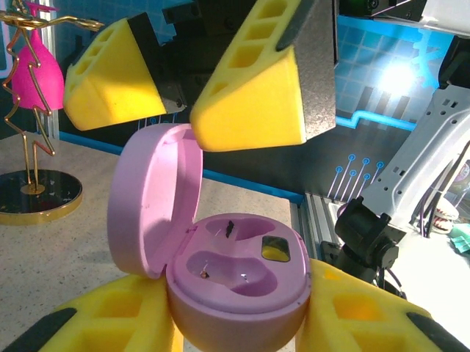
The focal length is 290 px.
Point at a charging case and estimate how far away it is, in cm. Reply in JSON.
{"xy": [236, 269], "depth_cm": 8.3}
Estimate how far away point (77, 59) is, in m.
0.156
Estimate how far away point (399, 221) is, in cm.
39.3
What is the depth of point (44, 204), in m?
0.468
